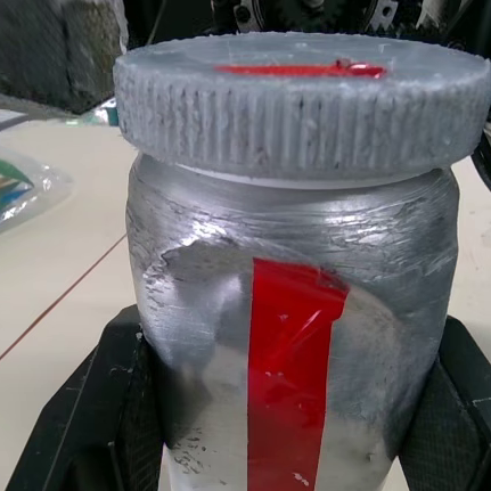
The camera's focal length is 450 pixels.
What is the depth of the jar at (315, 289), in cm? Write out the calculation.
Physical size ≈ 4.6 cm
Edge pixels: (136, 289), (449, 289)
Size in pixels = 449 − 136 = 313 px
Distance = focal length × physical size / size in pixels = 450 × 4.6 / 313 = 6.6 cm
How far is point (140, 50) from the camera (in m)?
0.065
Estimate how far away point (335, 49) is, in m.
0.064
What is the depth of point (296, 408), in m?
0.065
